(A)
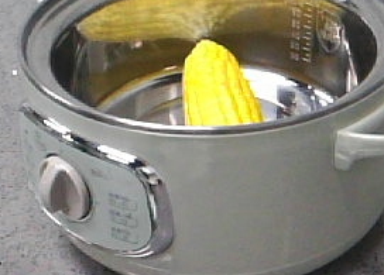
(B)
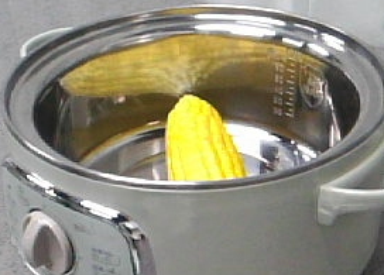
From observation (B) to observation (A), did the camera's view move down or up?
Down.
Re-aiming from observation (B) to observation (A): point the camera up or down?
Down.
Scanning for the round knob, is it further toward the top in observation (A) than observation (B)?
Yes.
